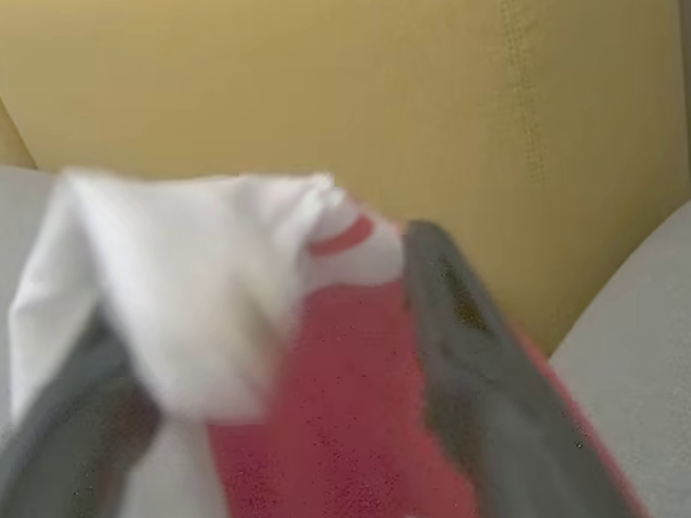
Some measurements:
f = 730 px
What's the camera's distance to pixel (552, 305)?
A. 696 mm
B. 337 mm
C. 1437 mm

A.

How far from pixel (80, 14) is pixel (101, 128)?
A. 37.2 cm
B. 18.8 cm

B.

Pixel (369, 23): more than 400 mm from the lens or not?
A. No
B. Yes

B.

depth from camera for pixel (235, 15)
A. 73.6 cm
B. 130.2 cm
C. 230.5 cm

A.

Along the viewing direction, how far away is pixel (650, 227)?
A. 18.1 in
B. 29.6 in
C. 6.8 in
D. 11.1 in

B.

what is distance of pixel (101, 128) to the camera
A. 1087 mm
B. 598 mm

A.

